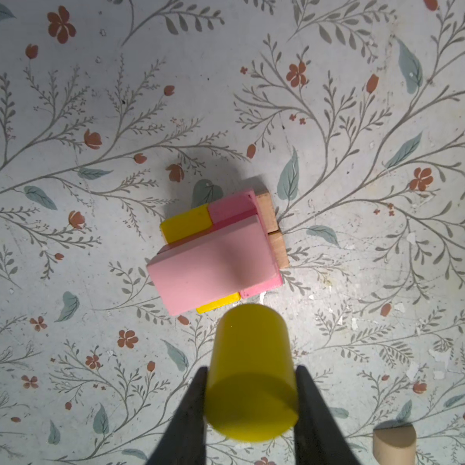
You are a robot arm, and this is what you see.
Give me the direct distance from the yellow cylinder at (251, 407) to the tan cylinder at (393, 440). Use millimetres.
225 mm
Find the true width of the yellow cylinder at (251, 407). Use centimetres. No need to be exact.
3 cm
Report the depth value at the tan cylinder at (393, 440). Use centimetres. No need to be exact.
22 cm
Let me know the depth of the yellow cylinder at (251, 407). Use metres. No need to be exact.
0.08 m
